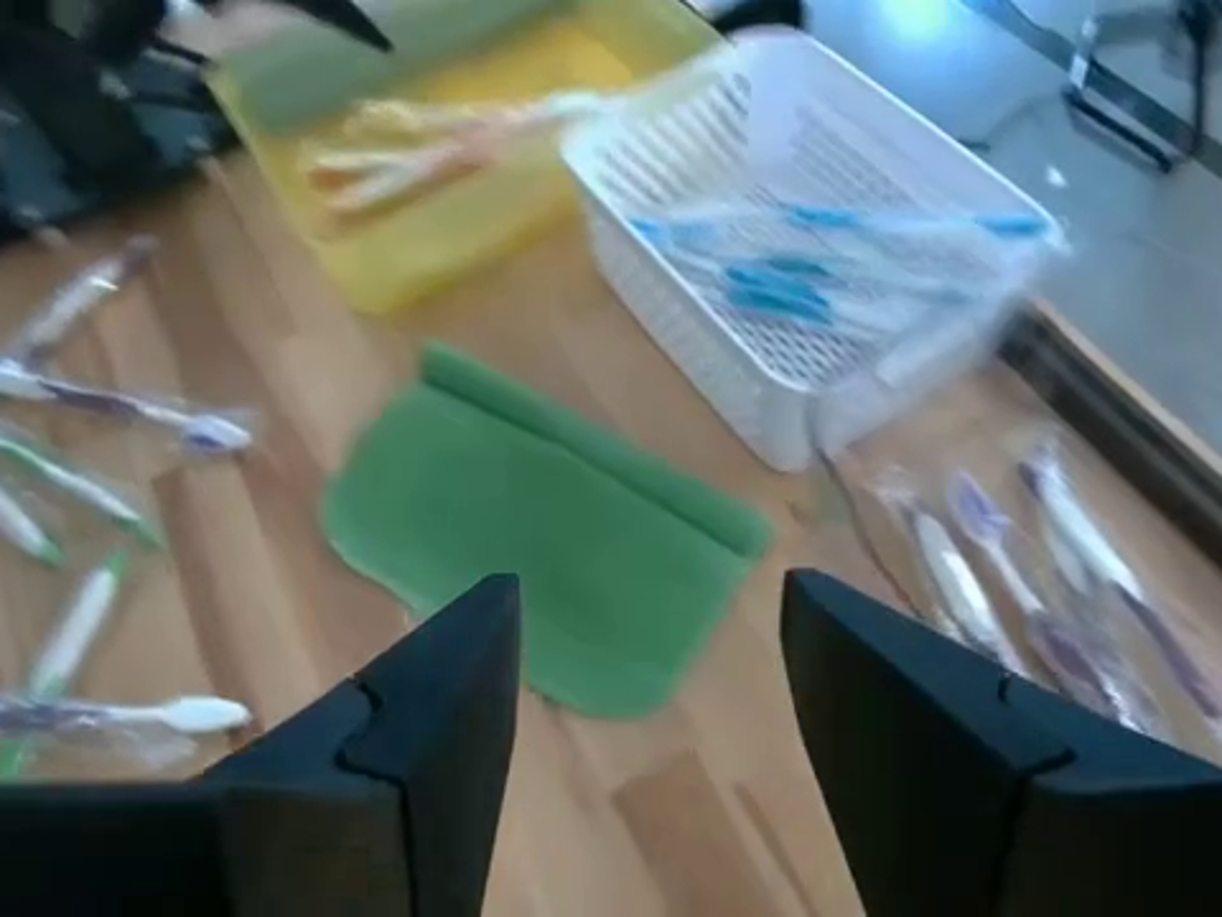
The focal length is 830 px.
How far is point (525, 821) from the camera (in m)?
0.325
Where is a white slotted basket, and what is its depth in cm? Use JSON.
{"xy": [765, 126], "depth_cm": 45.4}
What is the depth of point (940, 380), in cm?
37.9
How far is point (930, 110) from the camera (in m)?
1.718
